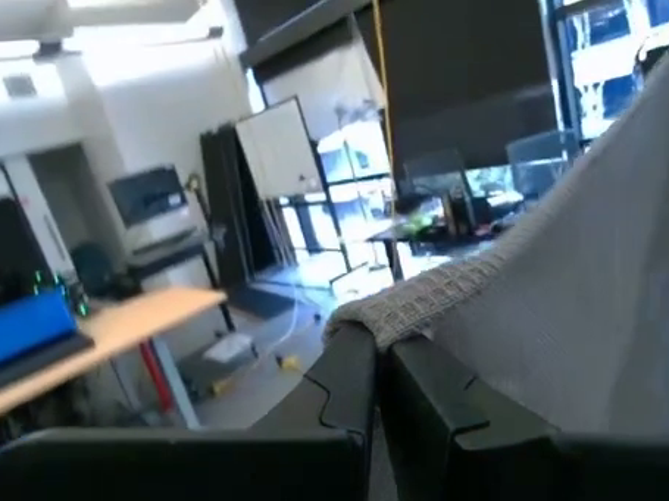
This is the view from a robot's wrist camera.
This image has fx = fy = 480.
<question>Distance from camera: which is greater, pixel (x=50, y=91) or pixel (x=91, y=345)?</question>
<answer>Pixel (x=50, y=91).</answer>
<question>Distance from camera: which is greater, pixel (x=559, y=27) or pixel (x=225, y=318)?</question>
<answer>Pixel (x=225, y=318).</answer>
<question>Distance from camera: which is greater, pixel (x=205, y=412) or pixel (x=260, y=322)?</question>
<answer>Pixel (x=260, y=322).</answer>
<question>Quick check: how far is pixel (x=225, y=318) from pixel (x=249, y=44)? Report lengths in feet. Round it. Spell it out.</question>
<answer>Eight feet.</answer>
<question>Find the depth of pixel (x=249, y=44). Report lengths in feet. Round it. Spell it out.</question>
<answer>Fourteen feet.</answer>
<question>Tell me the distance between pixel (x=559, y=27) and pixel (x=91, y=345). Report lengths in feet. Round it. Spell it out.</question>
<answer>Ten feet.</answer>
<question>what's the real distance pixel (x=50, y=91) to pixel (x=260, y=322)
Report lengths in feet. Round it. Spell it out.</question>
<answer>Eight feet.</answer>
